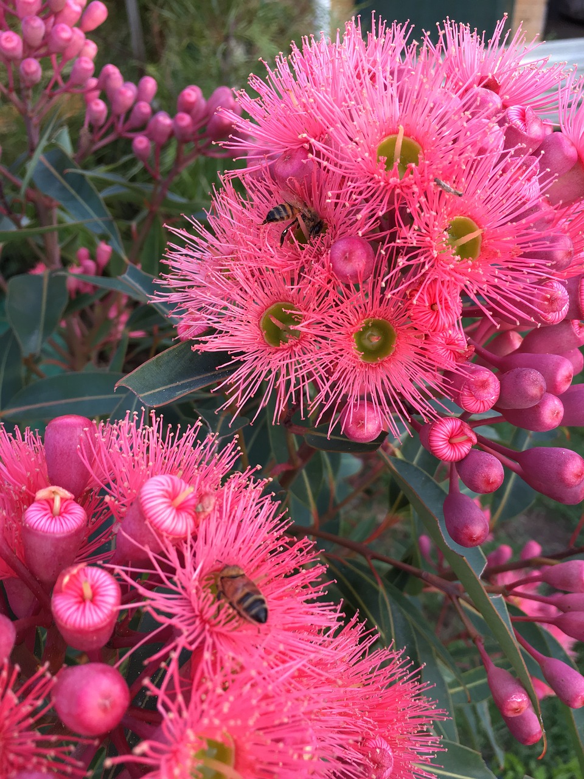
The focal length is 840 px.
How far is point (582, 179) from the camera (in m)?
0.19
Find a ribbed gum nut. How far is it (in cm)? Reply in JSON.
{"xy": [52, 533], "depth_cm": 15.2}
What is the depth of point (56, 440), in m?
0.17
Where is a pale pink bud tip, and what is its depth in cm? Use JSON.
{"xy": [86, 606], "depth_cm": 14.2}
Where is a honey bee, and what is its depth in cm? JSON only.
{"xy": [297, 218], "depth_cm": 18.4}
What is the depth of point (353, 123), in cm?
17.9
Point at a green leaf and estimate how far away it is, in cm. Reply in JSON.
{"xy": [176, 374], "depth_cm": 19.8}
